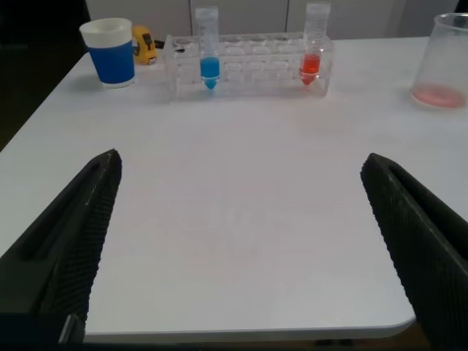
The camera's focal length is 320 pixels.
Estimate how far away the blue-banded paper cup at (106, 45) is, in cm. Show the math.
True size ≈ 10.5 cm
Edge pixels: (105, 19), (109, 86)
Size in the image = sqrt((109 - 105)^2 + (86 - 19)^2) = 67 px
Depth = focal length * true size / size in the image = 320 * 10.5 / 67 = 50.1 cm
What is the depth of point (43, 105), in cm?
48.2
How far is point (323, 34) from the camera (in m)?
0.432
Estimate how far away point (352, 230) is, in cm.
27.7
